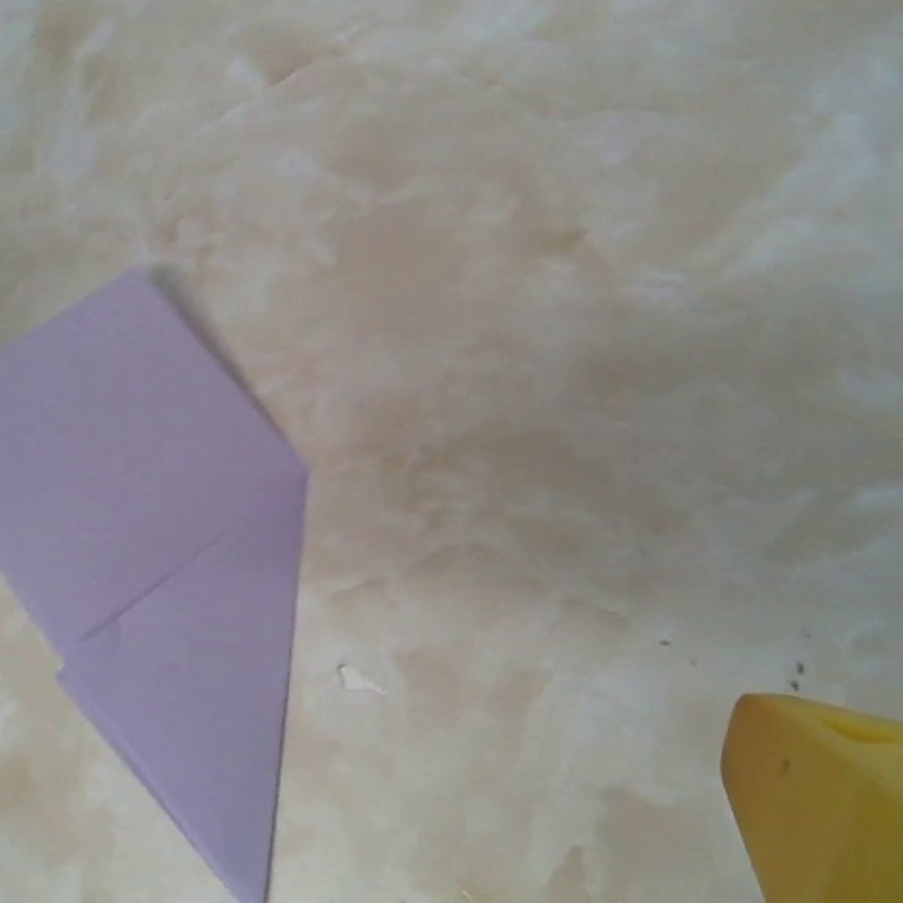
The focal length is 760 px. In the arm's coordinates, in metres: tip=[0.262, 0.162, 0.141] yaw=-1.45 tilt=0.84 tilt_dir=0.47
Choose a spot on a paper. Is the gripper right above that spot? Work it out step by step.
Paper: at (132, 492)
Where the gripper would land: (518, 715)
Gap right in the image ≈ -0.127 m
Gap up in the image ≈ 0.074 m
Image right, in the arm's axes = (cos(yaw), sin(yaw)) = (cos(-1.45), sin(-1.45)) = (0.121, -0.993)
Image up, in the arm's axes = (-sin(yaw), cos(yaw)) = (0.993, 0.121)
Move = gap right × image right + gap up × image up = -0.127 × (0.121, -0.993) + 0.074 × (0.993, 0.121) = (0.058, 0.135) m
Target = tip + move = (0.262, 0.162) + (0.058, 0.135) = (0.320, 0.297) m
Length of the move = √(0.058² + 0.135²) = 0.147 m
Lined up (within 0.02 m)? 0.147 ≥ 0.02, so no
